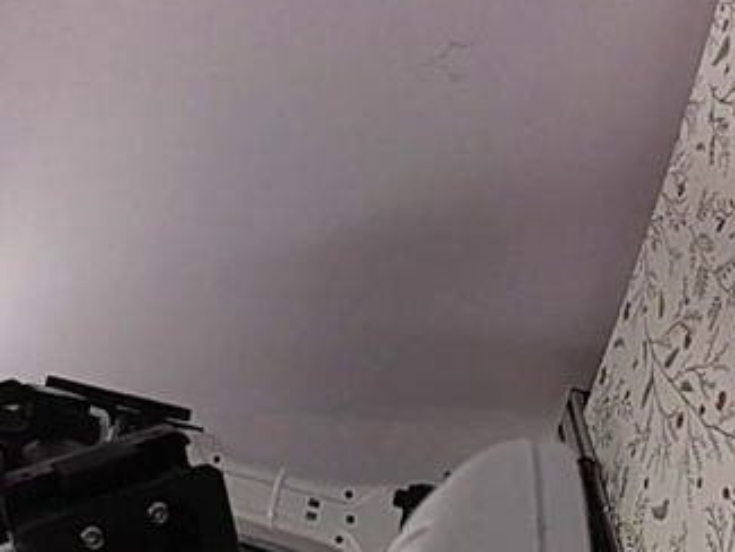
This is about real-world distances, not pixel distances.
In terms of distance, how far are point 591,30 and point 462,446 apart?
43.5 cm

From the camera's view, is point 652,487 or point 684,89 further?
point 684,89

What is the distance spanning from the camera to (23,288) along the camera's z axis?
78.6cm

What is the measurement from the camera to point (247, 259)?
2.454 feet

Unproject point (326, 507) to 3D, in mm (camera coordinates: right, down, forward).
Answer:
(-31, 168, 544)

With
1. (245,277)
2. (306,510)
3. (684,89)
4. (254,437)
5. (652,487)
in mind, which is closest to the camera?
(652,487)

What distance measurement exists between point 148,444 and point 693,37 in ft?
1.95

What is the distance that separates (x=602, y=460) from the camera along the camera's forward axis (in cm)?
59.7

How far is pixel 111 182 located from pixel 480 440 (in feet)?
1.50

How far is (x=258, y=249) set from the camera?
74.4 cm

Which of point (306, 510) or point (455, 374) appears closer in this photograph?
point (306, 510)

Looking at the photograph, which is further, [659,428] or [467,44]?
[467,44]

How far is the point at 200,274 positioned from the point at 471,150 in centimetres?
29.1

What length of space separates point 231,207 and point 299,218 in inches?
2.64

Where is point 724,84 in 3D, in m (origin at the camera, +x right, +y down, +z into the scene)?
(0.262, -0.146, 0.521)

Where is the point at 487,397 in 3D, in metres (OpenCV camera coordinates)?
(0.120, 0.122, 0.765)

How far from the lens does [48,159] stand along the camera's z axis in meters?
0.74

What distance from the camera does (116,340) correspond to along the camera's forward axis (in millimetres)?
792

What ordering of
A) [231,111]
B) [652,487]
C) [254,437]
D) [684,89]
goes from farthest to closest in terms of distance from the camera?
[254,437], [231,111], [684,89], [652,487]

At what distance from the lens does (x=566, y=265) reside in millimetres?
710

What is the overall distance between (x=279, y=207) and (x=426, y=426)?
0.27 meters

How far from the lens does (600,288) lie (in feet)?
2.34

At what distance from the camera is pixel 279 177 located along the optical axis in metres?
0.72
